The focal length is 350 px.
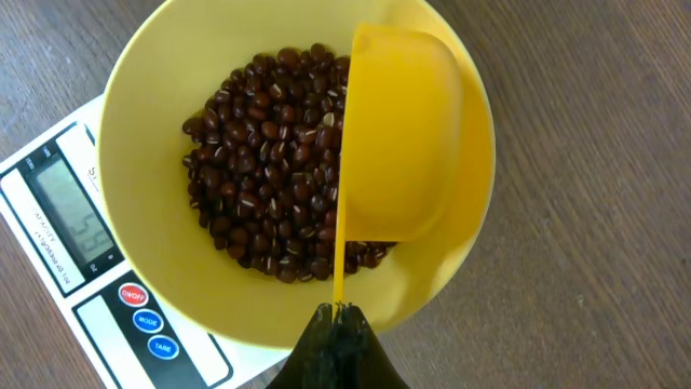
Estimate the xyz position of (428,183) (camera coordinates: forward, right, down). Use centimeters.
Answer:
(9.8, 2.4, -0.3)

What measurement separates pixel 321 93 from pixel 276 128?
2.3cm

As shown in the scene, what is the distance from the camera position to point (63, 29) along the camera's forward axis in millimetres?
190

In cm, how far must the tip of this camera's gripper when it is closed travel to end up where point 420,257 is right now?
4.3

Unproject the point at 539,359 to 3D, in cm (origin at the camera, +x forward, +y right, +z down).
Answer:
(18.7, 10.6, 8.9)

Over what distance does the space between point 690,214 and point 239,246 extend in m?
0.239

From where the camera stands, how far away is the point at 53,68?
0.619 ft

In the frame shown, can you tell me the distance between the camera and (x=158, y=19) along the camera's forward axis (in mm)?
114

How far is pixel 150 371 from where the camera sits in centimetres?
16.5

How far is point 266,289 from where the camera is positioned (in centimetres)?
13.0

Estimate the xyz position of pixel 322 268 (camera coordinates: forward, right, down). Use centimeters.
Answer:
(13.5, -0.8, 2.9)

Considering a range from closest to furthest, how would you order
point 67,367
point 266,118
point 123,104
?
point 123,104 < point 266,118 < point 67,367

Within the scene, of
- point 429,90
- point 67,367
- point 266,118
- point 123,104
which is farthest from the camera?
point 67,367

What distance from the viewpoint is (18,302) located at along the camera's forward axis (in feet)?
0.603

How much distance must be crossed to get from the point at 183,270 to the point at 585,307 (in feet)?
0.663

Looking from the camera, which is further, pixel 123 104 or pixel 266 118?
pixel 266 118

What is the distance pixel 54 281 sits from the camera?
169 mm

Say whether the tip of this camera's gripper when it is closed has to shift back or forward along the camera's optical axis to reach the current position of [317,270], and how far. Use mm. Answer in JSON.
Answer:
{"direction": "forward", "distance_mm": 40}

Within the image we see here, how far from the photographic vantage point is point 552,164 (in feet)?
0.627

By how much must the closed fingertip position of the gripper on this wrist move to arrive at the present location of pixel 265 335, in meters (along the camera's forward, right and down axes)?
(0.013, -0.024, 0.009)

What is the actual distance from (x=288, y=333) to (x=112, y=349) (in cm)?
11.4

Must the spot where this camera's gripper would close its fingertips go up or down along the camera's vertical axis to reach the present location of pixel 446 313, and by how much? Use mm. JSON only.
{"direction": "down", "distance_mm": 29}

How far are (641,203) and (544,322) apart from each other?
0.085m

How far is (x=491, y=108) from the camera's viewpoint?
0.192 m

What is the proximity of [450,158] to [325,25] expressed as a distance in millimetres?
73

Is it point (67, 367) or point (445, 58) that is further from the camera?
point (67, 367)

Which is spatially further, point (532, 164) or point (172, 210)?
point (532, 164)
